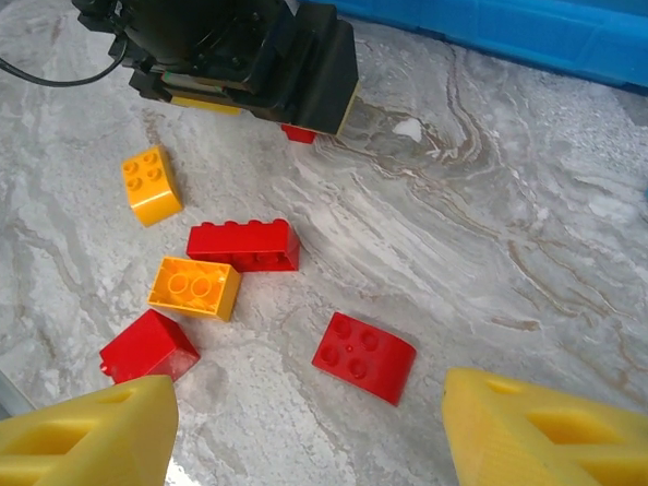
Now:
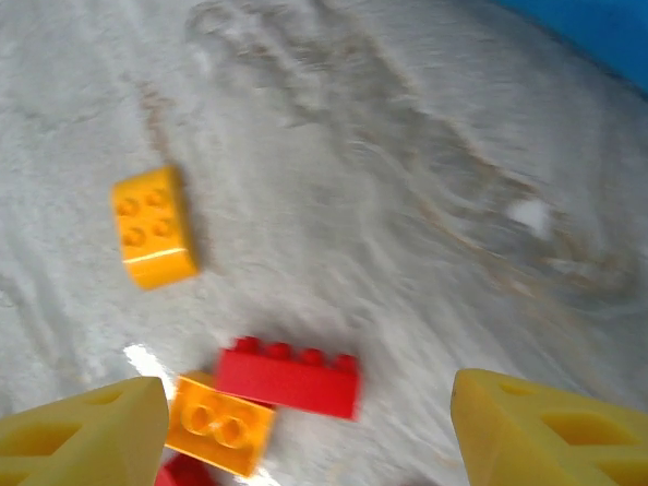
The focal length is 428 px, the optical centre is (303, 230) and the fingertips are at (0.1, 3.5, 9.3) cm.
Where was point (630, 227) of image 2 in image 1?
[478, 122]
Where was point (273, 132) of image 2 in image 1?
[231, 118]
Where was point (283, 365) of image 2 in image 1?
[233, 230]
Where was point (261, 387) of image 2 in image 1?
[218, 245]
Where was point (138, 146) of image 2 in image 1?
[140, 144]
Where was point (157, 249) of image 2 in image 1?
[152, 193]
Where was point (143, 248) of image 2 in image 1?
[141, 190]
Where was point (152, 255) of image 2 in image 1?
[149, 199]
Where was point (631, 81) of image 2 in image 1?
[465, 42]
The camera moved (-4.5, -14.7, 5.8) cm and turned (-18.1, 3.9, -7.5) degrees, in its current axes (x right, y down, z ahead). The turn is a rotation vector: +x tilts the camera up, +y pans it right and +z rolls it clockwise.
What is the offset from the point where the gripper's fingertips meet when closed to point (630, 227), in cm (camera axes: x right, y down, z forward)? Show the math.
Same point in image 1: (478, 122)
Lens distortion: small
With the camera's turn undone = (478, 122) rotated by (18.1, -3.9, 7.5) degrees = (489, -8)
Disparity in y = -8 − 227 = -235 px
Pixels from centre = -8 − 230 = -238 px
Depth = (focal length × move down − pixels from centre × move ahead) ÷ disparity = (428 × (-14.7) − (-238) × 5.8) ÷ (-235) = (-6291.6 − (-1380.4)) ÷ (-235) = -4911.2 ÷ (-235) = 20.9 cm
Right of the camera ≈ 16.2 cm
Down from the camera ≈ -0.2 cm
Offset = (right, down, depth) − fingertips = (16.2, -0.2, 20.9) − (0.1, 3.5, 9.3) = (16.1, -3.7, 11.6) cm
Between the fingers? no
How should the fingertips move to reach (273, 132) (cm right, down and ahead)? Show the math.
Same point in image 1: (231, 118)
Lens distortion: small
With the camera's turn undone = (231, 118) rotated by (18.1, -3.9, 7.5) degrees = (215, -61)
Disparity in y = -61 − 132 = -193 px
Pixels from centre = -61 − 230 = -291 px
Depth = (focal length × move down − pixels from centre × move ahead) ÷ disparity = (428 × (-14.7) − (-291) × 5.8) ÷ (-193) = (-6291.6 − (-1687.8)) ÷ (-193) = -4603.8 ÷ (-193) = 23.9 cm
Right of the camera = (x − centre x) × depth ÷ focal length = (273 − 303) × 23.9 ÷ 428 = -1.7 cm
Down from the camera = (y − centre y) × depth ÷ focal length = (132 − 230) × 23.9 ÷ 428 = -5.5 cm
Offset = (right, down, depth) − fingertips = (-1.7, -5.5, 23.9) − (0.1, 3.5, 9.3) = (-1.8, -9.0, 14.6) cm
Between the fingers? no
